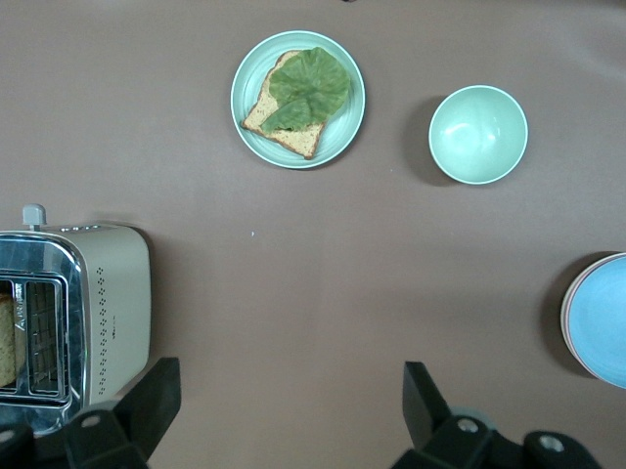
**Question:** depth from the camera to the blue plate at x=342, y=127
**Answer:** 570 mm

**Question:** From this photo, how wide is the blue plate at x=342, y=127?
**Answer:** 198 mm

